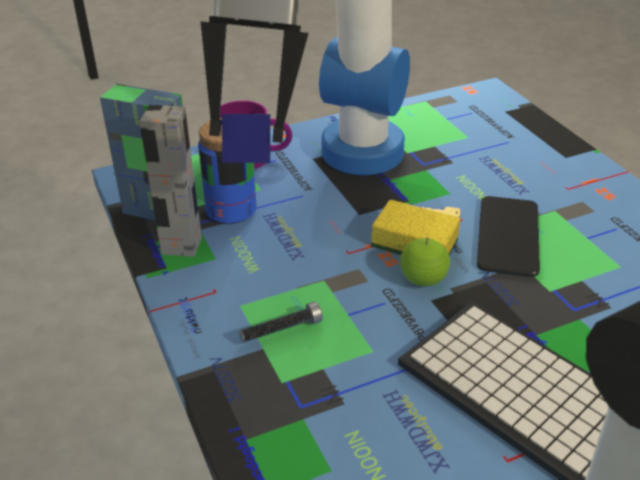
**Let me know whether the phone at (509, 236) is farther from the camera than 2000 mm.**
No

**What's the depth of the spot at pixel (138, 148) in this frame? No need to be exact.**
Around 993 mm

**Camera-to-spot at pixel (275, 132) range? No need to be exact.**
Around 793 mm

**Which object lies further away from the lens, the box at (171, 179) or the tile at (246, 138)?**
The box

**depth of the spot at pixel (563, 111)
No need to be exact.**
Around 3025 mm

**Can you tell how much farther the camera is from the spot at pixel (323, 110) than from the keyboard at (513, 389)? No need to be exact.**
Around 2242 mm

